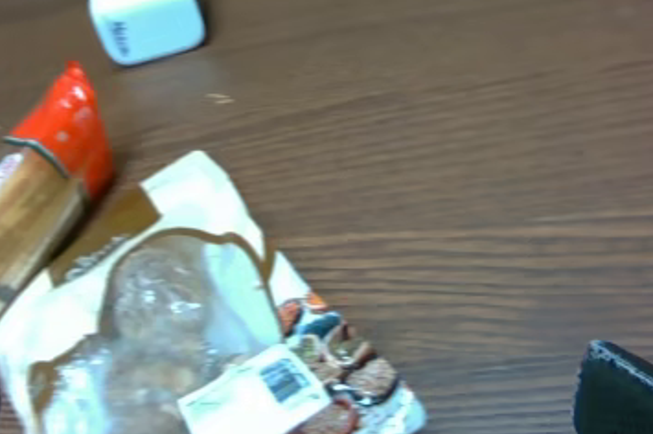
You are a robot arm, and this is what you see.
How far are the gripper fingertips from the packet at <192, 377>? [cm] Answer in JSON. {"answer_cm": 16}
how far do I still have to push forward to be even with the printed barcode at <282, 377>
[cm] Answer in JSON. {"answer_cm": 10}
